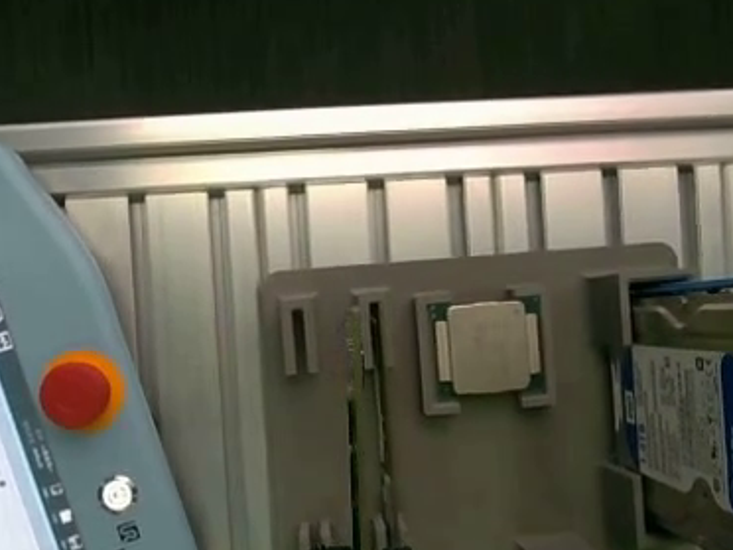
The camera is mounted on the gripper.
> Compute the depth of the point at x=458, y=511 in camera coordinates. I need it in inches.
15.0
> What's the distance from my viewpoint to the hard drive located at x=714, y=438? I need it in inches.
11.6
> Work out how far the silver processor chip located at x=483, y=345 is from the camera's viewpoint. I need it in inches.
14.7
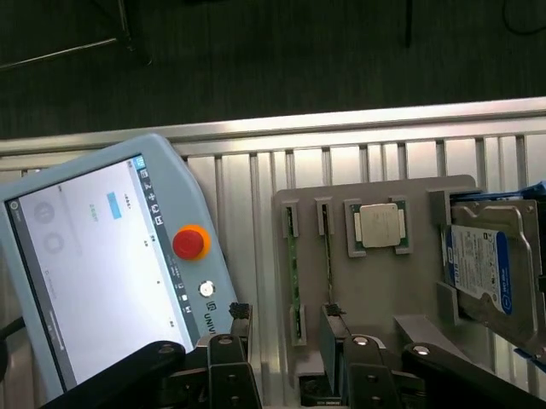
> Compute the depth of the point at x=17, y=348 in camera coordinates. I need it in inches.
15.8
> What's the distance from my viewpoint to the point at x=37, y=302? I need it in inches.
14.2
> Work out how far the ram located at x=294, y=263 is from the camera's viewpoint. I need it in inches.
13.8
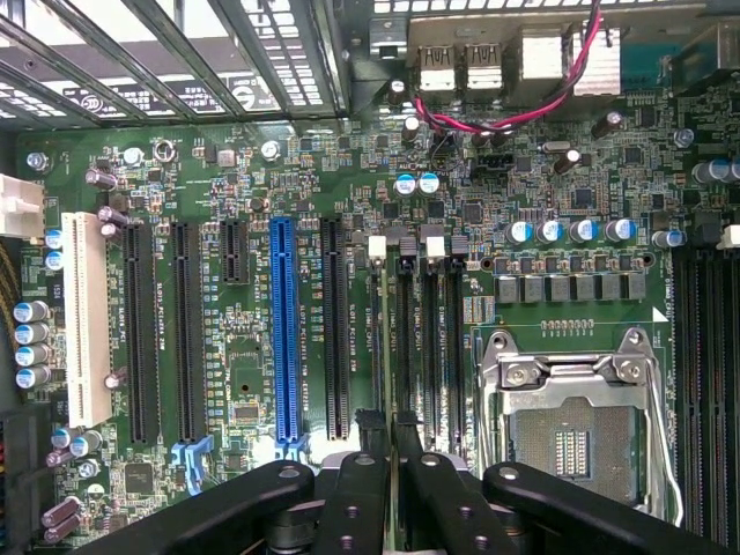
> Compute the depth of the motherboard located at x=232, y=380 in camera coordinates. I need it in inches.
7.6
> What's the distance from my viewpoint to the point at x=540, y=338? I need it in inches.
7.4
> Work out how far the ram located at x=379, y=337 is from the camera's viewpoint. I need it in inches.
7.5
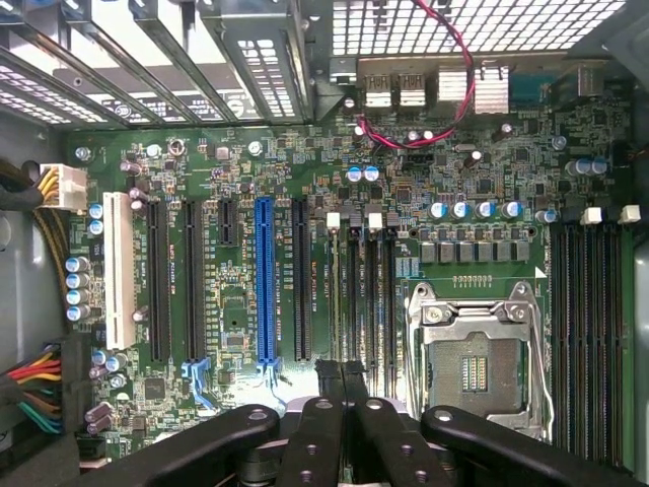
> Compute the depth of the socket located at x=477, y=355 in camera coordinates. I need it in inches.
8.8
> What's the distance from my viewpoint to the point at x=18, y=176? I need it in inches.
7.7
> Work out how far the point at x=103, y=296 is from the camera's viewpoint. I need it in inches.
9.1
